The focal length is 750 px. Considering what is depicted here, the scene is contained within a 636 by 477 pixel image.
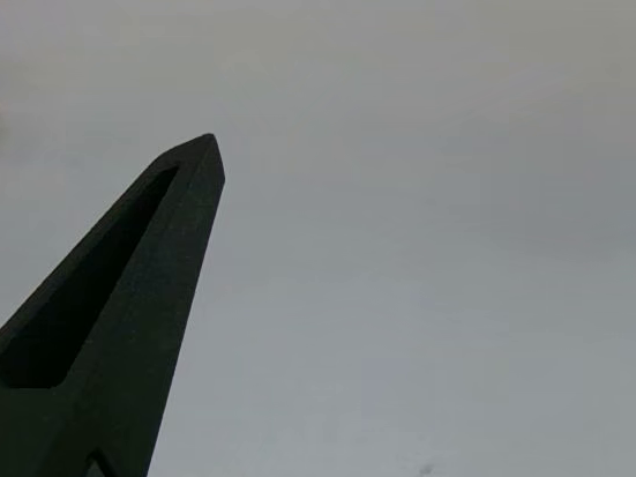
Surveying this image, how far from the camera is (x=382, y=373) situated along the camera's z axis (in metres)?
0.328

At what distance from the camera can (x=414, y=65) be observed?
1.526ft

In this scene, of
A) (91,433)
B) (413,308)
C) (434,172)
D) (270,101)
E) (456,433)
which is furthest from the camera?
(270,101)

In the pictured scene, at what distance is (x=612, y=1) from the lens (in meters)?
0.490

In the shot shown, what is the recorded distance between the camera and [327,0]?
52.3cm

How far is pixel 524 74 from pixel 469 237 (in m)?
0.140

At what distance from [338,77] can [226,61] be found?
75 millimetres

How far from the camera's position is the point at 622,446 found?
29.2 centimetres

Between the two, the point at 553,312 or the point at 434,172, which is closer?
the point at 553,312

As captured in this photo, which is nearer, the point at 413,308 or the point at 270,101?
the point at 413,308

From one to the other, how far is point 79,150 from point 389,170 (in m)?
0.177

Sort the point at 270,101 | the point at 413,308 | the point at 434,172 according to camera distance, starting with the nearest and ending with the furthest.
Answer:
the point at 413,308, the point at 434,172, the point at 270,101

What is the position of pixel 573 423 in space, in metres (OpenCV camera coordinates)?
(0.106, 0.077, 0.301)

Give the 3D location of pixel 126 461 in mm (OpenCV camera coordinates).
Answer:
(-21, 25, 90)

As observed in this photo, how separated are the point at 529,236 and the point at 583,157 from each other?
6.7 centimetres

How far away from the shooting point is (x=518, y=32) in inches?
18.76

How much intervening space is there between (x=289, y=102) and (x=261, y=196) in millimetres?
78

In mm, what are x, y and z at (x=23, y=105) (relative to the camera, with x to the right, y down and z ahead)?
(-174, -81, 476)

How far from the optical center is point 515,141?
411mm

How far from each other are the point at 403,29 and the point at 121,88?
0.184m

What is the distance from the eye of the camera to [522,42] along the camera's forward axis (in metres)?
0.471

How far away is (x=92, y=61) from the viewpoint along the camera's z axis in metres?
0.500
